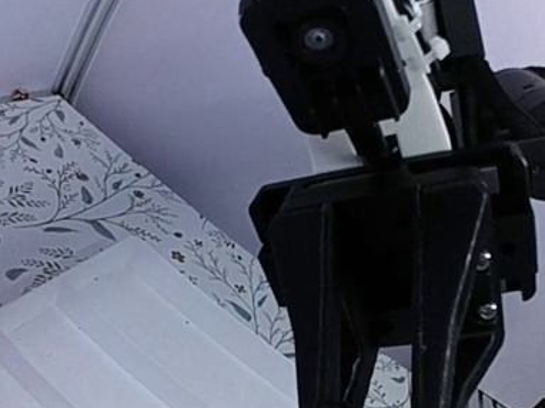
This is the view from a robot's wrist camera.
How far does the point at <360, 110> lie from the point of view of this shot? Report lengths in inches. 5.2
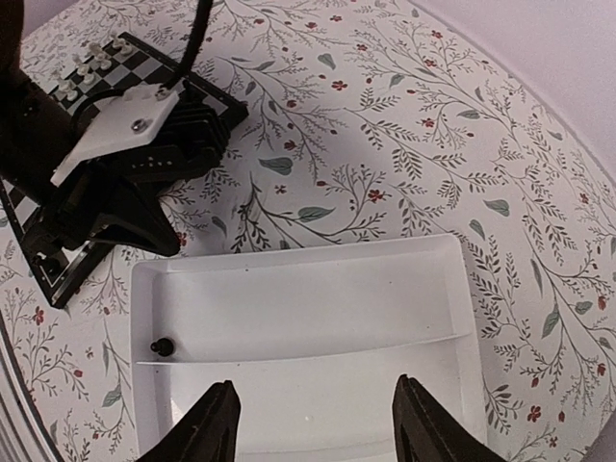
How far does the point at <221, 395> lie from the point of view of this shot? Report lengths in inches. 3.2
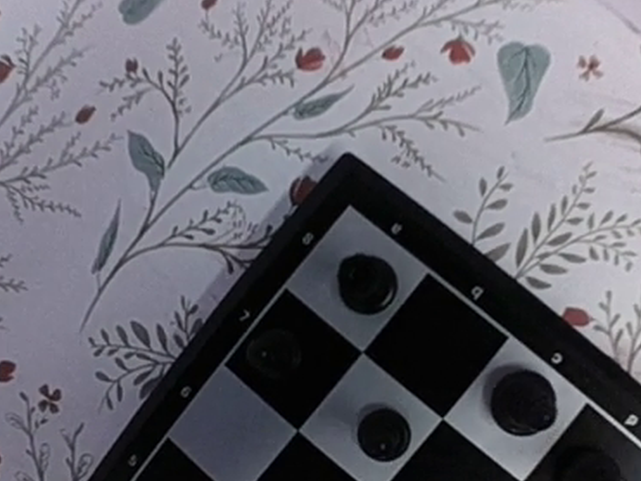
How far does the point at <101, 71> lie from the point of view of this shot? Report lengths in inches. 9.3
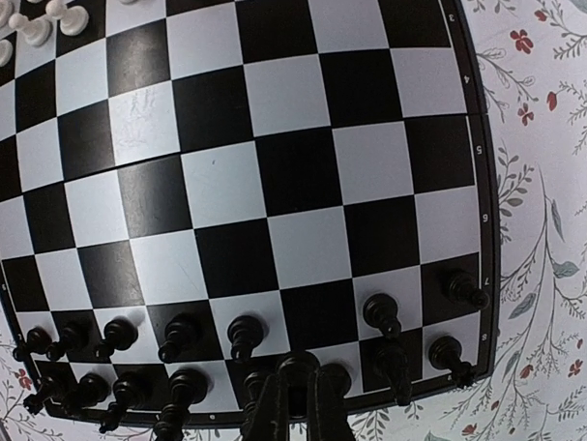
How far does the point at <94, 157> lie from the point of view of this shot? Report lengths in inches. 5.1
